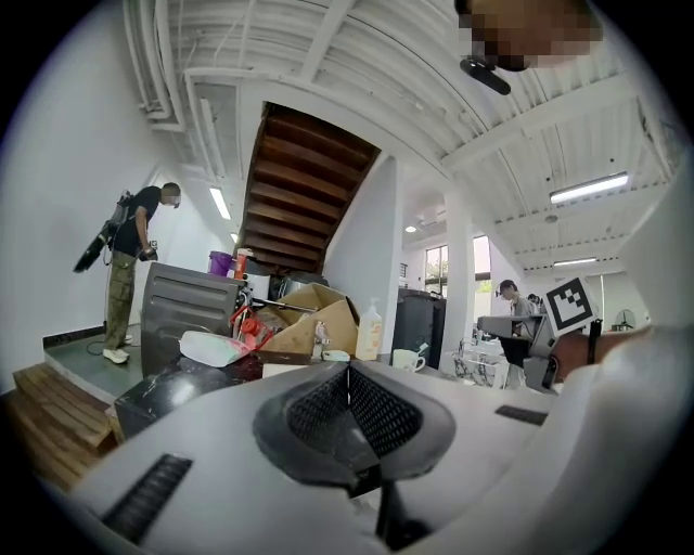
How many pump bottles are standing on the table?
There is one pump bottle.
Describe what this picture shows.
A fisheye view over a gripper shows a white-walled workspace with a cluttered table, an open cardboard box, a staircase overhead, and people working in the room.
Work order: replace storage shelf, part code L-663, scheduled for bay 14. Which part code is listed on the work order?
The part code listed is L-663.
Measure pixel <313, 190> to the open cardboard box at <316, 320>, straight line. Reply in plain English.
The vector from pixel <313, 190> to the open cardboard box at <316, 320> has a length of 1.76 m.
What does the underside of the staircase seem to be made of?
It seems to be made of dark brown wood.
